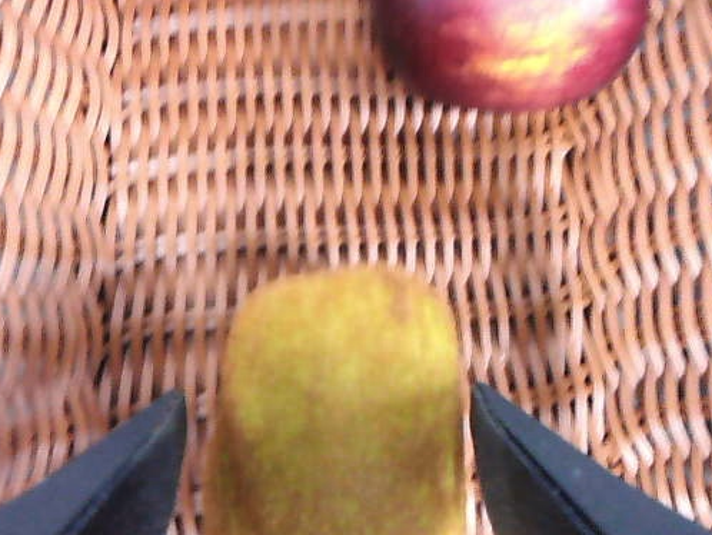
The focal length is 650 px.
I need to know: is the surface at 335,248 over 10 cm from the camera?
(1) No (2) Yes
(2)
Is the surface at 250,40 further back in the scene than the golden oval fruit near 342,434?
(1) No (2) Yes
(2)
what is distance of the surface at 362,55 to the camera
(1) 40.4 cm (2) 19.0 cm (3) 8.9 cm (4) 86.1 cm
(2)
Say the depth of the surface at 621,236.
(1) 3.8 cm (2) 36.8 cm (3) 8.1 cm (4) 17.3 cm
(4)
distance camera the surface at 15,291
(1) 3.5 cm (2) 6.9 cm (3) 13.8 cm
(3)
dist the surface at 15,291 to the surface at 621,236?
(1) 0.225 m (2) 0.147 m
(2)
